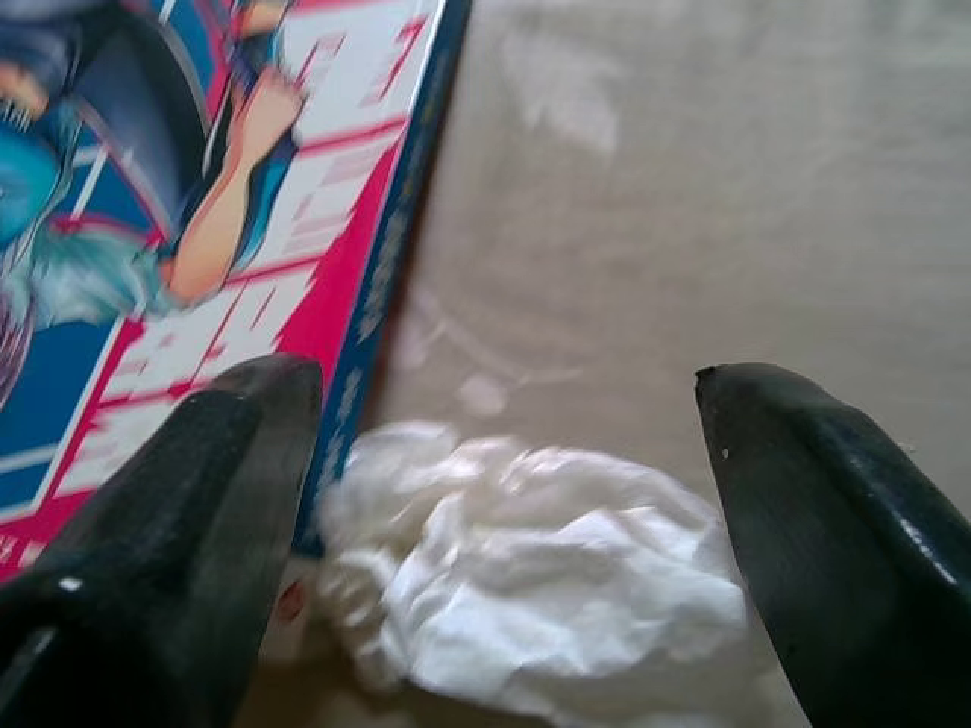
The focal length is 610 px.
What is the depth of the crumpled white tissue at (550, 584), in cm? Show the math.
Actual size: about 6.7 cm
Edge pixels: (326, 544), (750, 621)
Size in pixels = sqrt((750 - 326)^2 + (621 - 544)^2) = 431 px
Distance = focal length * actual size / size in pixels = 610 * 6.7 / 431 = 9.5 cm
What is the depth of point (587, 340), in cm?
13.8
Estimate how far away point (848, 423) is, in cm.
6.9
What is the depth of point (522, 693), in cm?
8.8
